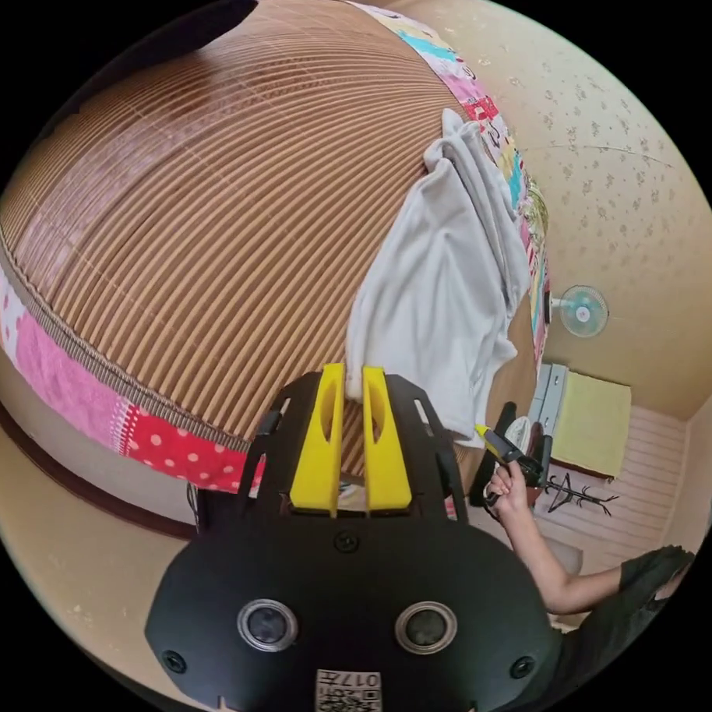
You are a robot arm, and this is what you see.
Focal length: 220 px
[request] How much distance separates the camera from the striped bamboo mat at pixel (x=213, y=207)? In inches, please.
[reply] I'd say 4.0 in.
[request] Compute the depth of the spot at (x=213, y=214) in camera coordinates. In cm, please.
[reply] 10.4 cm from the camera.
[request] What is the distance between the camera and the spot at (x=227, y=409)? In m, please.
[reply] Roughly 0.122 m from the viewpoint.
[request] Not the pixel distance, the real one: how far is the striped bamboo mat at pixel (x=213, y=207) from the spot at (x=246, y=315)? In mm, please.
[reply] About 76 mm.
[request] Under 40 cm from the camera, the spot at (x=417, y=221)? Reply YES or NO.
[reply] YES
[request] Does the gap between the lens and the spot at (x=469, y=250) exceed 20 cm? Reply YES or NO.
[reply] YES
